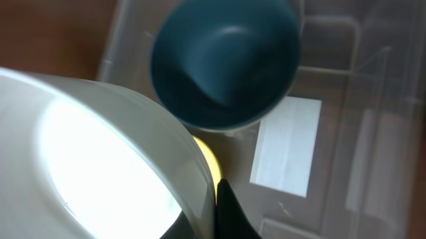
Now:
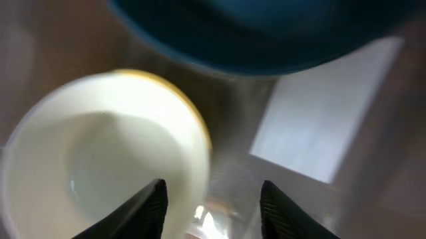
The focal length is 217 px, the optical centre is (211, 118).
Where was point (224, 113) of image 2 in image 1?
[229, 155]
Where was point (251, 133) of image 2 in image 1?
[248, 166]
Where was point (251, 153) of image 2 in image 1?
[250, 181]
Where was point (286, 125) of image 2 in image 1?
[270, 158]
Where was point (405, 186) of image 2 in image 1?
[363, 193]
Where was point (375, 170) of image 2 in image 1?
[338, 183]
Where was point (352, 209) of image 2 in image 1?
[330, 215]
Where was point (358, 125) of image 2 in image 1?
[317, 152]
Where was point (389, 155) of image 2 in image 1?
[344, 170]
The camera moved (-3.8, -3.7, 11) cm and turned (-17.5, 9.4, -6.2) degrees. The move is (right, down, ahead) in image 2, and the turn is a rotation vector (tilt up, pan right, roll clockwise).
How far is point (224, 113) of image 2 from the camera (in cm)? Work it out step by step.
Match in image 1: (229, 155)
Lens distortion: small
With the camera's turn undone = (229, 155) rotated by (17.5, -9.4, 6.2) degrees = (193, 88)
Disparity in x = 193 − 224 = -31 px
Pixels from centre = 193 − 211 = -18 px
Depth = (focal length × move right − pixels from centre × move ahead) / disparity = (217 × (-3.8) − (-18) × 11) / (-31) = (-824.6 − (-198)) / (-31) = -626.6 / (-31) = 20.2 cm
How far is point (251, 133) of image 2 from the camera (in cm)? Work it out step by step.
Match in image 1: (248, 166)
Lens distortion: small
With the camera's turn undone = (248, 166) rotated by (17.5, -9.4, 6.2) degrees = (210, 100)
Disparity in x = 210 − 251 = -41 px
Pixels from centre = 210 − 211 = -1 px
Depth = (focal length × move right − pixels from centre × move ahead) / disparity = (217 × (-3.8) − (-1) × 11) / (-41) = (-824.6 − (-11)) / (-41) = -813.6 / (-41) = 19.8 cm
